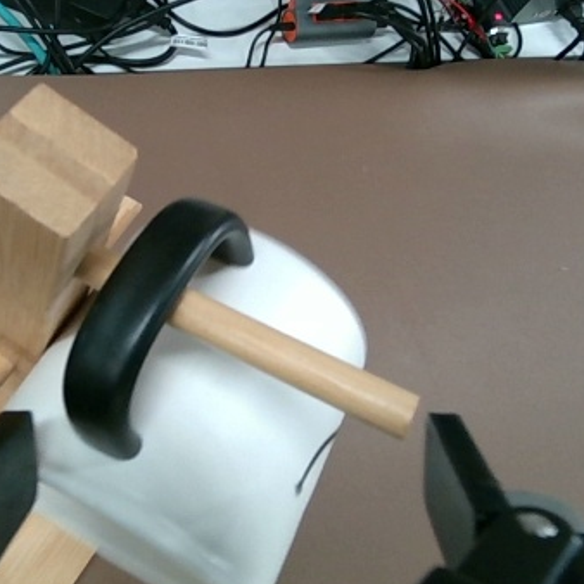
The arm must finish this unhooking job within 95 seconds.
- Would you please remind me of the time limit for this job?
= The time limit is 95 seconds.
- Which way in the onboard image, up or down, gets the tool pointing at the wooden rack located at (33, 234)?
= up
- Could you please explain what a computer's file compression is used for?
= File compression makes files take up less storage space and quicker to transfer.
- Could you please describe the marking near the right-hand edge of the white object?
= A thin, dark curved line
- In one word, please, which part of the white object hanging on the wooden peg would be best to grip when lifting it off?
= Handle
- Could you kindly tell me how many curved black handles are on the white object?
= There is one curved black handle.
